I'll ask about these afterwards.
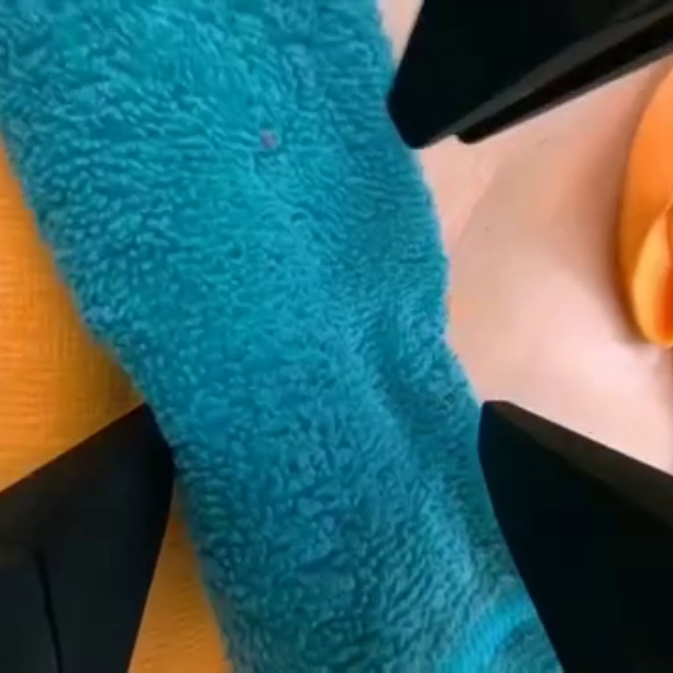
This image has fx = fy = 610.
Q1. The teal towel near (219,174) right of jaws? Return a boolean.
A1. false

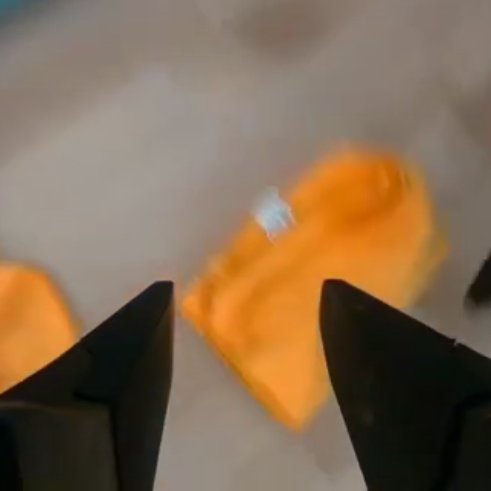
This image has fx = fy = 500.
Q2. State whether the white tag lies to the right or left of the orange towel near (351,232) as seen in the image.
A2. left

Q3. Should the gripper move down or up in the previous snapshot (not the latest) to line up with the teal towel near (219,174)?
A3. up

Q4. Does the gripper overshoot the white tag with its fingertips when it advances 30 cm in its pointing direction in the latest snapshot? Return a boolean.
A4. true

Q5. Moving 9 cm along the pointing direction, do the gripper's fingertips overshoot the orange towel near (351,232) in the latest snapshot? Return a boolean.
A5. false

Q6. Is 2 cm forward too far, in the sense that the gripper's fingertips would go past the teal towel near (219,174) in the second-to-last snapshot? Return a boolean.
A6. true

